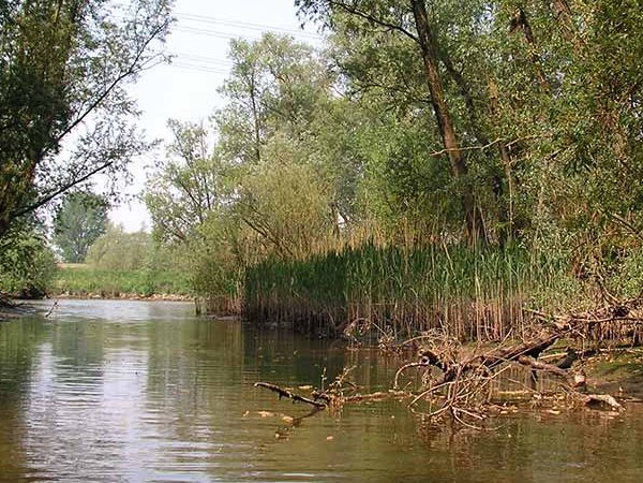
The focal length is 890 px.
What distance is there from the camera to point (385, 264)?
62.2 feet

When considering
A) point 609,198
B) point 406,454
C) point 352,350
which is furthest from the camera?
point 352,350

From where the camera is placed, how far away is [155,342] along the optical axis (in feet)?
64.1

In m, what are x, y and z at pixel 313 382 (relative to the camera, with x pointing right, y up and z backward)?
(-0.11, -1.95, -12.30)

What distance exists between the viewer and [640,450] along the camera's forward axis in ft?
24.9

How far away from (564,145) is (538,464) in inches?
165

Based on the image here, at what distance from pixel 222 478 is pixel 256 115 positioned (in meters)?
45.6

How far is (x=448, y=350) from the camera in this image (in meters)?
9.89

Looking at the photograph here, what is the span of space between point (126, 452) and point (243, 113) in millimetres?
45177

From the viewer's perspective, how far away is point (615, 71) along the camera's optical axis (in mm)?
8592

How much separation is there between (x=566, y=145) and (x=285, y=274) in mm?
16455

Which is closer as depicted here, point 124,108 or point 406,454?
point 406,454

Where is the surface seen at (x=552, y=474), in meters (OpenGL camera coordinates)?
(1.73, -1.74, -6.64)

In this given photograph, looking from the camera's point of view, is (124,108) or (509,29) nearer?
(509,29)

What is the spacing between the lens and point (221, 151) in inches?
2013

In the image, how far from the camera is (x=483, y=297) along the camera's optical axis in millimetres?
15561

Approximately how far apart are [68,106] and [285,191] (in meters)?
10.6

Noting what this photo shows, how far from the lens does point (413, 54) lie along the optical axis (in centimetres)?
2366

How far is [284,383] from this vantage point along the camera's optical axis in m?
12.2

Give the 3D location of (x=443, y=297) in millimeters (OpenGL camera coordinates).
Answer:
(2266, -1048, -16565)

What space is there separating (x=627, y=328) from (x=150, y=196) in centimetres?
4357

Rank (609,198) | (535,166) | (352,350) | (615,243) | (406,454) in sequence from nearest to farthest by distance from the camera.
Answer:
(406,454)
(609,198)
(615,243)
(535,166)
(352,350)

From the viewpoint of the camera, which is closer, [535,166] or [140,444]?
[140,444]
